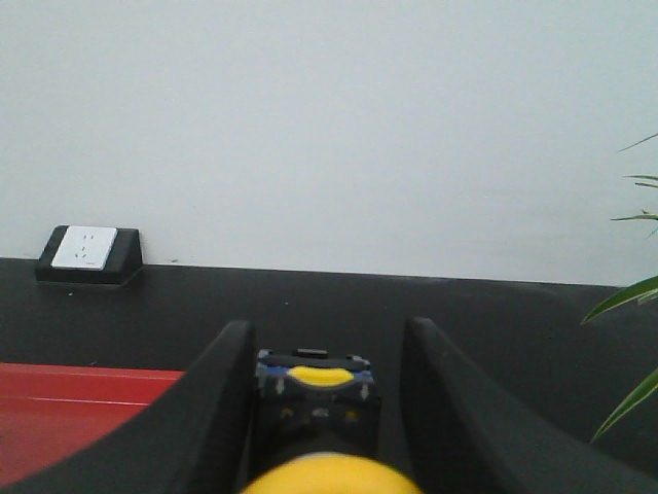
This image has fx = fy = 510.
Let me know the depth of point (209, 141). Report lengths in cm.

85.6

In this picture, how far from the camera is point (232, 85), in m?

0.818

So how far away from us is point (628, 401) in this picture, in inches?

19.6

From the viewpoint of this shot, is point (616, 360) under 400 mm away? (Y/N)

N

